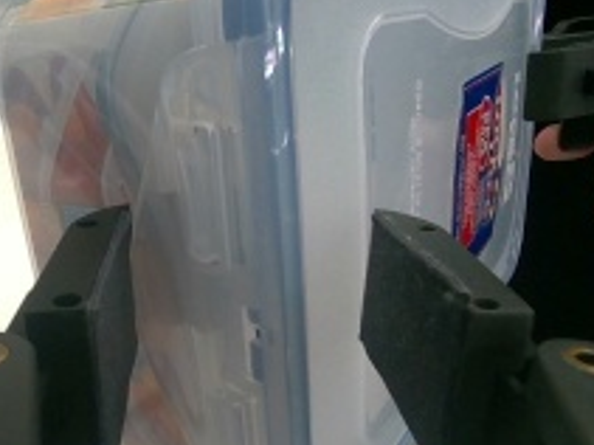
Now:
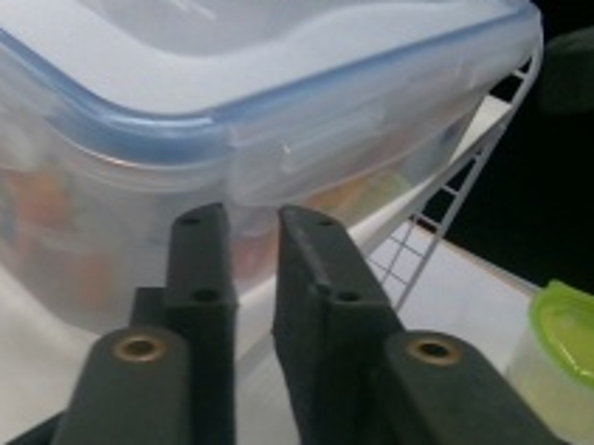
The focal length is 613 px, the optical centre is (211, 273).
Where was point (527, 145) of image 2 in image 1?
hidden
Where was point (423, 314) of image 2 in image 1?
hidden
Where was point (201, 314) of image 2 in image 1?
on the gripper
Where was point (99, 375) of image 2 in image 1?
on the gripper
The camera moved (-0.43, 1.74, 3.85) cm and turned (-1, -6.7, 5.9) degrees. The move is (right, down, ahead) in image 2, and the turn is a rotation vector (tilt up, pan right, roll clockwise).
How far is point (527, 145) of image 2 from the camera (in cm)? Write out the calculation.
Match in image 1: hidden, so can't triangulate
Depth by eye: about 76.4 cm
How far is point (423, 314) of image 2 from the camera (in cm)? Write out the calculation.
Match in image 1: hidden, so can't triangulate
Depth by eye: about 49.9 cm
